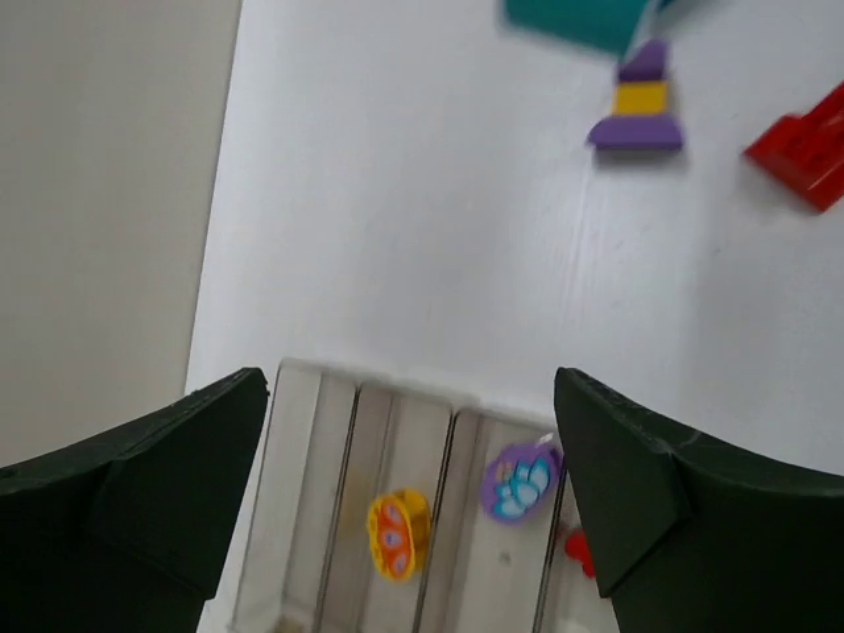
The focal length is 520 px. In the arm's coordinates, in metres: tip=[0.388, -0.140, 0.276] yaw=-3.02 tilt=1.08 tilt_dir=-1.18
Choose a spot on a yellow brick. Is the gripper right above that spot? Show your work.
Yellow brick: pixel (646, 98)
Where the gripper would land: (575, 385)
Error right in the picture ≈ 0.062 m
Error up in the picture ≈ 0.187 m
Picture right, in the arm's axes = (cos(yaw), sin(yaw)) = (cos(-3.02), sin(-3.02)) = (-0.993, -0.121)
Picture up, in the arm's axes = (-sin(yaw), cos(yaw)) = (0.121, -0.993)
Move = error right × picture right + error up × picture up = 0.062 × (-0.993, -0.121) + 0.187 × (0.121, -0.993) = (-0.039, -0.193) m
Target = tip + move = (0.388, -0.140) + (-0.039, -0.193) = (0.349, -0.333) m
Length of the move = √((-0.039)² + (-0.193)²) = 0.197 m
Lined up (within 0.02 m)? 0.197 ≥ 0.02, so no
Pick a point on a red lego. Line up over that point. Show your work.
Red lego: pixel (801, 150)
Where the gripper would land: (575, 385)
Error right in the picture ≈ 0.144 m
Error up in the picture ≈ 0.136 m
Picture right, in the arm's axes = (cos(yaw), sin(yaw)) = (cos(-3.02), sin(-3.02)) = (-0.993, -0.121)
Picture up, in the arm's axes = (-sin(yaw), cos(yaw)) = (0.121, -0.993)
Move = error right × picture right + error up × picture up = 0.144 × (-0.993, -0.121) + 0.136 × (0.121, -0.993) = (-0.127, -0.152) m
Target = tip + move = (0.388, -0.140) + (-0.127, -0.152) = (0.261, -0.292) m
Length of the move = √((-0.127)² + (-0.152)²) = 0.198 m
Lined up before the move (within 0.02 m)? 0.198 ≥ 0.02, so no
